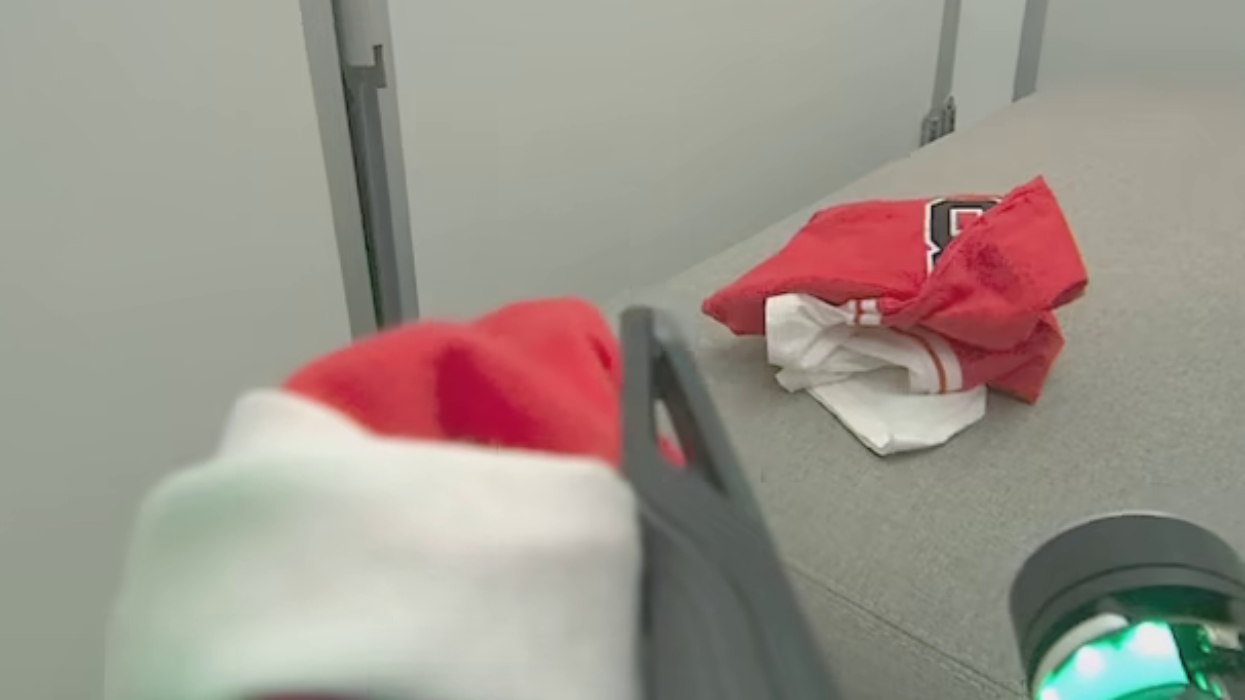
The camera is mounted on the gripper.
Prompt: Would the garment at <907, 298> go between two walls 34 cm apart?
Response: Yep

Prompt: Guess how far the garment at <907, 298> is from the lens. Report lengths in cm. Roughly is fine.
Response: 52 cm

